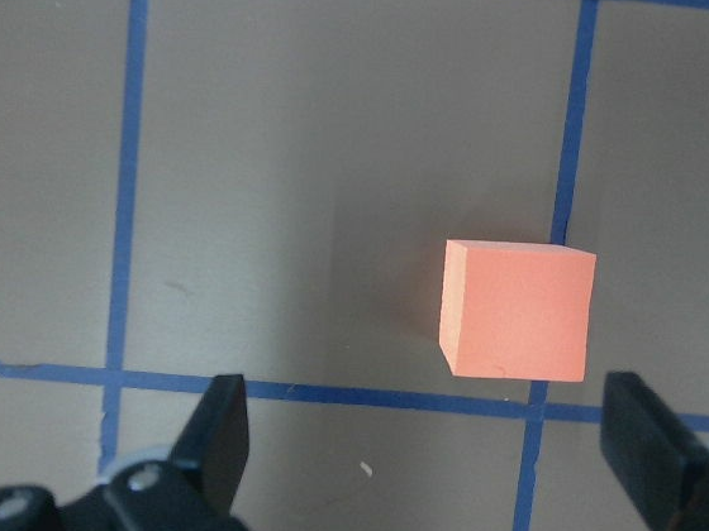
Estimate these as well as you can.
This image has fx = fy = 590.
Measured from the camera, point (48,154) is 13 inches away.
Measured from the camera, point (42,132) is 13 inches away.
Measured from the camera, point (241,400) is 6 inches away.
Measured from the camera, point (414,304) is 13 inches away.
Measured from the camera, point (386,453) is 14 inches away.
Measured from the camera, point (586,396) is 13 inches away.
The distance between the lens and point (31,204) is 13 inches.
